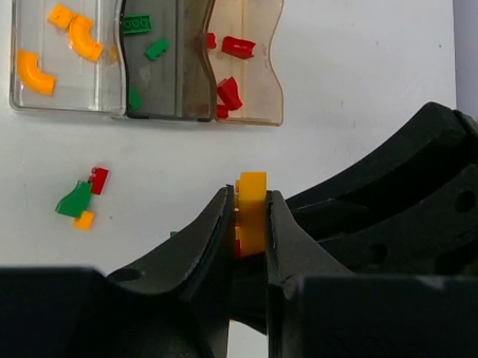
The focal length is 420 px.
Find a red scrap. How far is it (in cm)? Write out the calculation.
Pixel: (234, 46)
Edge pixels: (223, 44), (251, 51)
Span in pixels = sqrt((251 - 223)^2 + (51 - 44)^2) = 29 px
Actual span ≈ 3.3 cm
Depth = focal length * actual span / span in pixels = 420 * 3.3 / 29 = 47.8 cm
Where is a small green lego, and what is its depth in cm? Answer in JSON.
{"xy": [159, 46], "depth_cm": 40.8}
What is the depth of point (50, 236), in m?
0.359
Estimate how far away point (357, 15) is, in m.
0.591
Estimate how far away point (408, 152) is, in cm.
15.5
